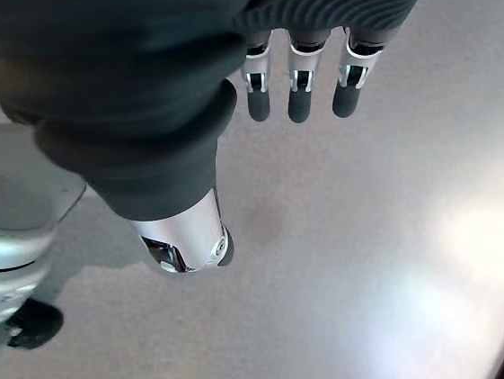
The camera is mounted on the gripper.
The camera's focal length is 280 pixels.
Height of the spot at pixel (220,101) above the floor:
0.426 m.
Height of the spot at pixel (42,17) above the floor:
0.450 m.
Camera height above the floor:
0.510 m.
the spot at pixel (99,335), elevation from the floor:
0.000 m.
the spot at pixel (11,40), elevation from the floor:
0.444 m.
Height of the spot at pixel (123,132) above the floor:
0.435 m.
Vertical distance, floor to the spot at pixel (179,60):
0.443 m.
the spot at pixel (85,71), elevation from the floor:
0.444 m.
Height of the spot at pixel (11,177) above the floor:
0.251 m.
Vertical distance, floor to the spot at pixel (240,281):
0.000 m.
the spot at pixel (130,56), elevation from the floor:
0.446 m.
